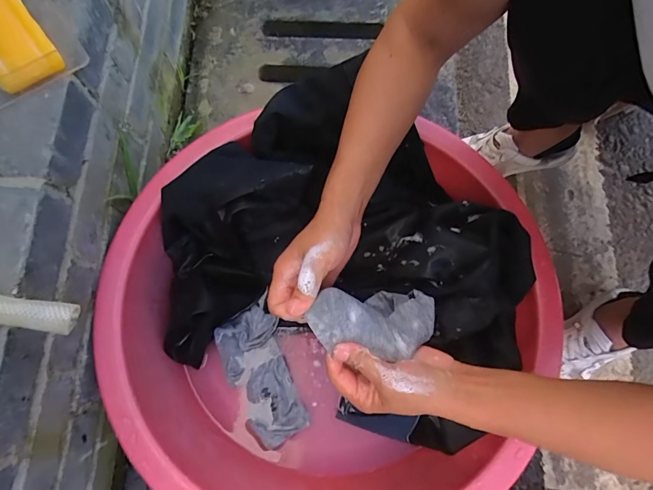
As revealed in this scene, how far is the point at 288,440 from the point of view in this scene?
52.1 cm

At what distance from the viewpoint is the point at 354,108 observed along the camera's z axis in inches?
15.49

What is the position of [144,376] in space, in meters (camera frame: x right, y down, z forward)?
(-0.215, 0.155, 0.463)

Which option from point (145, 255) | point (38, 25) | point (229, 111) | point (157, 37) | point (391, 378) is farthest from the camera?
point (229, 111)

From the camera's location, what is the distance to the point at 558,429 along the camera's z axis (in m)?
0.31

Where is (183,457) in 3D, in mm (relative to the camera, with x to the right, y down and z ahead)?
(-157, 233, 432)

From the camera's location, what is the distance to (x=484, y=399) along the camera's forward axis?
1.085 ft

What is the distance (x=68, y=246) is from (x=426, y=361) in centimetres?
38.2

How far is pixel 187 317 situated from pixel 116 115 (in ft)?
0.89

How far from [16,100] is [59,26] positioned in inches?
3.53

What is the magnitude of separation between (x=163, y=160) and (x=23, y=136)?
0.25 meters

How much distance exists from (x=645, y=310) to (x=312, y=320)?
374 mm

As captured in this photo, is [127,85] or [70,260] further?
[127,85]

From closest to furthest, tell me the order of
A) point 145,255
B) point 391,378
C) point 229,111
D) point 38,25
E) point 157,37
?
point 391,378 → point 38,25 → point 145,255 → point 157,37 → point 229,111

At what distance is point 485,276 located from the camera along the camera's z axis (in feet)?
1.34

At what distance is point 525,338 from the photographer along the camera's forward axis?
480mm

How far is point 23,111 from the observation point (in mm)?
386

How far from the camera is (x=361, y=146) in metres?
0.38

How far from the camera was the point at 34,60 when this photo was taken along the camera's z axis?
0.37 m

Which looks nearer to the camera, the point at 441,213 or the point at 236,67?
the point at 441,213

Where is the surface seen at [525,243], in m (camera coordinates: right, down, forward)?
(0.230, -0.002, 0.454)

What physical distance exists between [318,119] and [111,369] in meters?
0.39

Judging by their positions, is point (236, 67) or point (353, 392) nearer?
point (353, 392)
